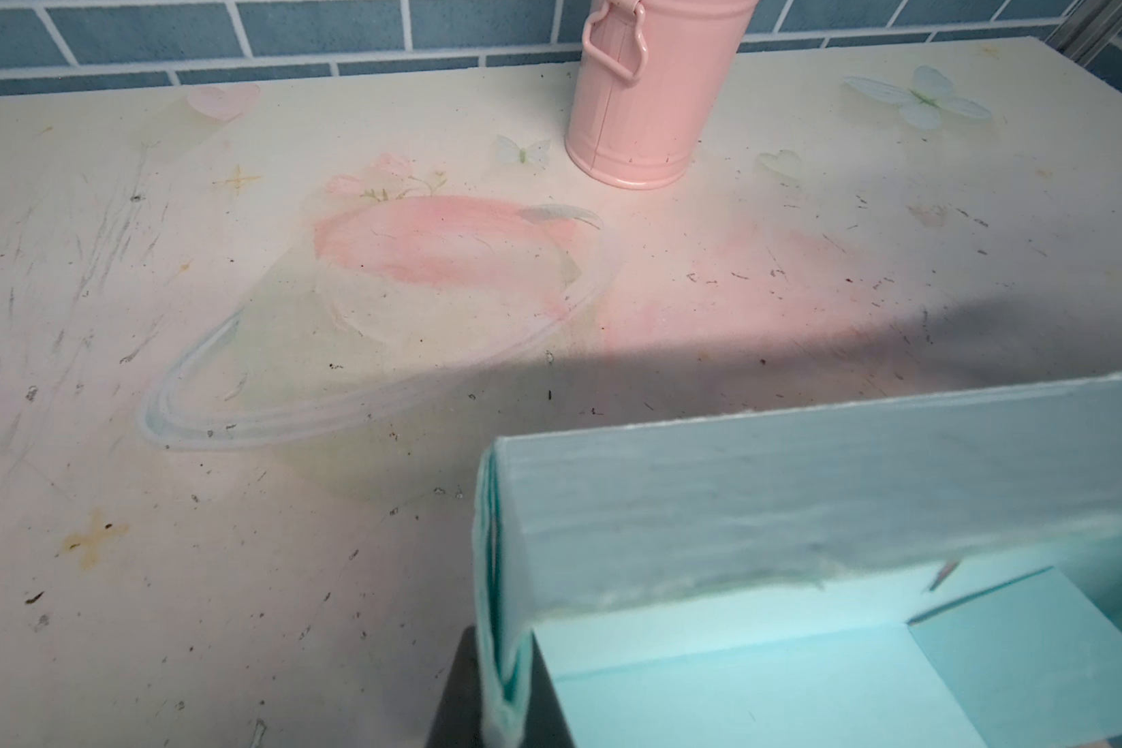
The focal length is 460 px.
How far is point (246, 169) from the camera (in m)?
0.32
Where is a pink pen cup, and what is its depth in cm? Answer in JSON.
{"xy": [668, 19], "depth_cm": 24.5}
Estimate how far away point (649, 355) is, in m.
0.25
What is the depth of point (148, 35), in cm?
35.0
